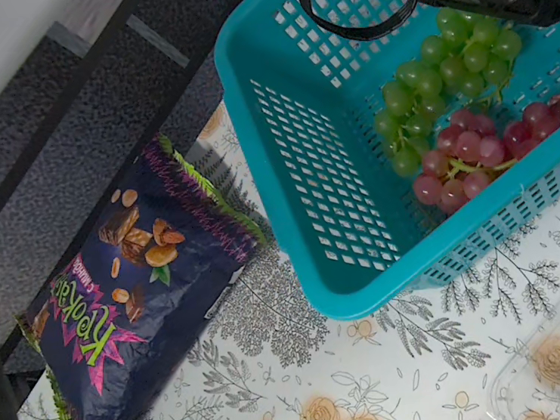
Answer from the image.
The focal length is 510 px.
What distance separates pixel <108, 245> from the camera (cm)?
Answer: roughly 50.9 centimeters
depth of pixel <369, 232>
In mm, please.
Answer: roughly 343 millimeters
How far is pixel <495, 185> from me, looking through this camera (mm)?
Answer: roughly 221 millimeters
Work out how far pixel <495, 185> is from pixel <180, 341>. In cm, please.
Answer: roughly 32.4 centimeters
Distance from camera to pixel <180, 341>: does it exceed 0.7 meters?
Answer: no
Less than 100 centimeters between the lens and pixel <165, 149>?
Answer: yes
